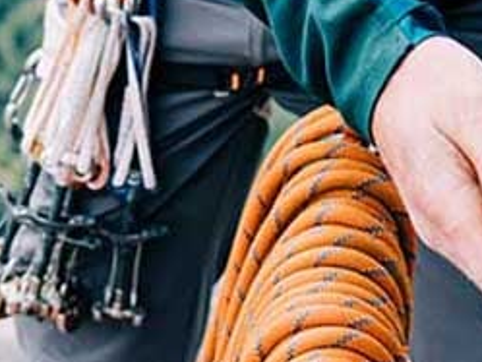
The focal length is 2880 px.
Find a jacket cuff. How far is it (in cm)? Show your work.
Position in the image: (382, 64)
Endpoints: (345, 119), (424, 4)
Apparent size = √((424 − 345)² + (119 − 4)²) = 140 px
Real size ≈ 9.0 cm
Distance from the camera = focal length × real size ÷ apparent size = 2880 × 9.0 ÷ 140 = 185.1 cm
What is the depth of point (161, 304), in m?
2.486
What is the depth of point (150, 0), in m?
2.392
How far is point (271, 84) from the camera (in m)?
2.402
